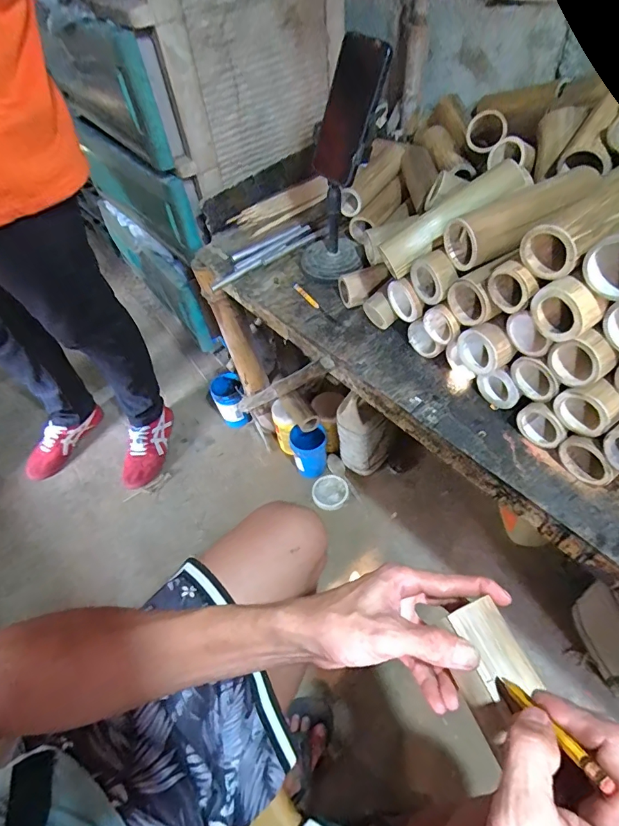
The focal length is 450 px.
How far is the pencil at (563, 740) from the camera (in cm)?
25.3
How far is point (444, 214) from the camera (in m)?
0.523
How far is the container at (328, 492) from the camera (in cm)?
109.7
